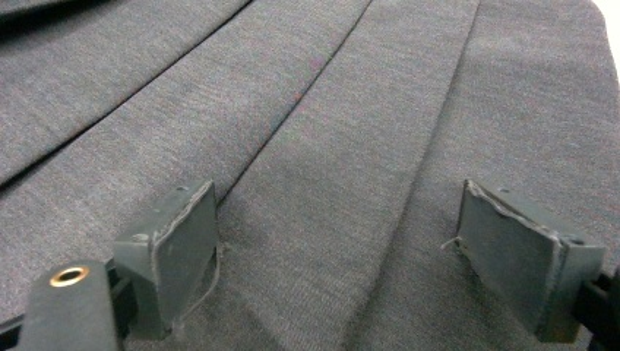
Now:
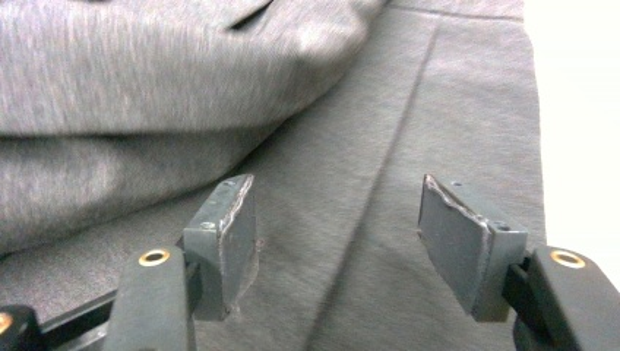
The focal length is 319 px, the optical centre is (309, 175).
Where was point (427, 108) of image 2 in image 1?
[472, 93]
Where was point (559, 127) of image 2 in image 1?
out of view
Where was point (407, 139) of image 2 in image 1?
[449, 128]
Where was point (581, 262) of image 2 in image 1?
out of view
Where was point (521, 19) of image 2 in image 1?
out of view
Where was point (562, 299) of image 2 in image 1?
out of view
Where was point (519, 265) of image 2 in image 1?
on the gripper
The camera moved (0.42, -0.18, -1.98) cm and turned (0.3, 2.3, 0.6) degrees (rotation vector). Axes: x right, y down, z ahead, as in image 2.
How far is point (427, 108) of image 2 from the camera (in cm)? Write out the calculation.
Same point in image 1: (472, 93)
Lens distortion: small
With the camera's turn undone = (472, 93) rotated by (-0.3, -2.3, -0.6) degrees = (455, 95)
Parallax in x = 455 - 427 = 28 px
Pixels from centre = 455 - 309 = 146 px
Depth = (focal length * move right - pixels from centre * move ahead) / parallax = (319 * 0.42 - 146 * (-1.98)) / 28 = (133.98 - (-289.08)) / 28 = 423.06 / 28 = 15.1 cm
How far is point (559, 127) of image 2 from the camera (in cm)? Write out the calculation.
Same point in image 1: out of view, so can't triangulate
Estimated depth ≈ 14.8 cm
